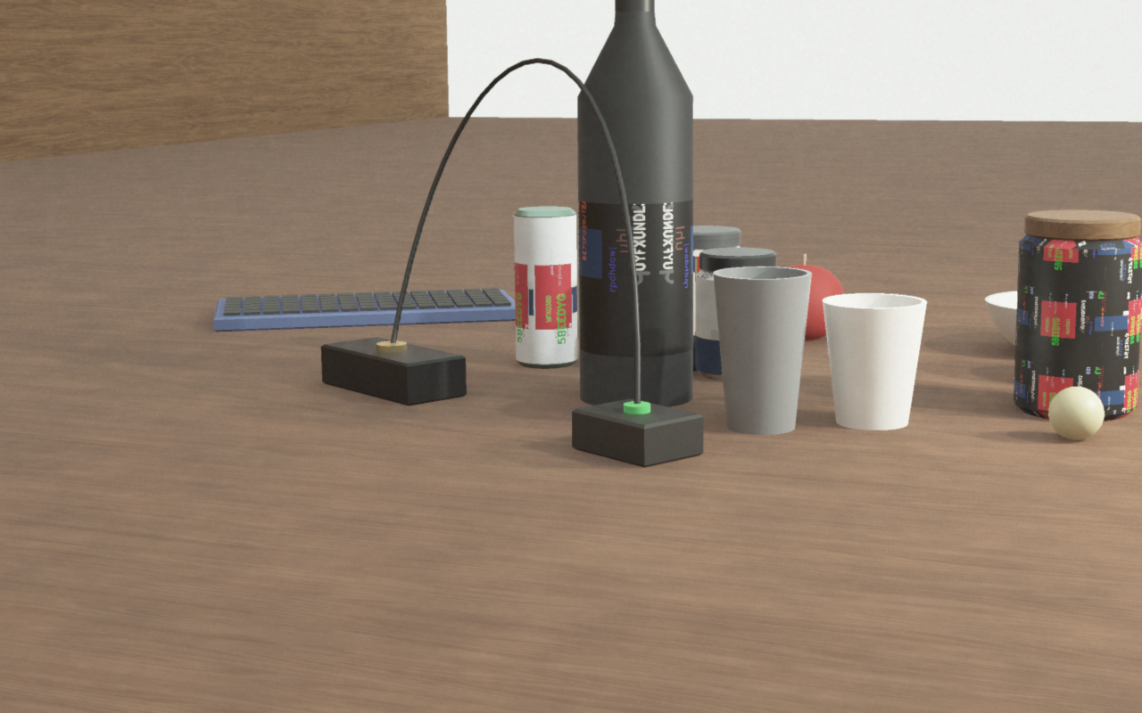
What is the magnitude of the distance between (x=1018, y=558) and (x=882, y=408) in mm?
311

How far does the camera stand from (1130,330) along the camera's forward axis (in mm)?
1253

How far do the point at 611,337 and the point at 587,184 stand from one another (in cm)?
11.6

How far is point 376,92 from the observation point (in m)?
5.92

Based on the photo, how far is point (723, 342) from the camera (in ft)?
4.04

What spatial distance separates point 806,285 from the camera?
1.22 m

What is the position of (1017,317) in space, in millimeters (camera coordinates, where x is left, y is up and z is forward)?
(-329, 29, 1288)

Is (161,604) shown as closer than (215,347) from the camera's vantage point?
Yes

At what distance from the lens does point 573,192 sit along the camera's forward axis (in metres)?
3.21

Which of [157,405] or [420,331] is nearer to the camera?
[157,405]

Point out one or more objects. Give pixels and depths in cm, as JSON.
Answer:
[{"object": "cup", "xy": [761, 345], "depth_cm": 121.3}, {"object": "keyboard", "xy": [362, 309], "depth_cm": 172.2}]

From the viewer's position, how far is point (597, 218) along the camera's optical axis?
4.284 feet

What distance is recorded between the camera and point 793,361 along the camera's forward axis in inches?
48.21

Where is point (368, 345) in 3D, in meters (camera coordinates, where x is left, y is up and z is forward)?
(0.164, 0.009, 1.417)

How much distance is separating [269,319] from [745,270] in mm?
604

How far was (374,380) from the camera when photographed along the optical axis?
1.37 m

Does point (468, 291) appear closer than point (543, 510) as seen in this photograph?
No

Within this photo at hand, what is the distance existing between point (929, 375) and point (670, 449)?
371 mm
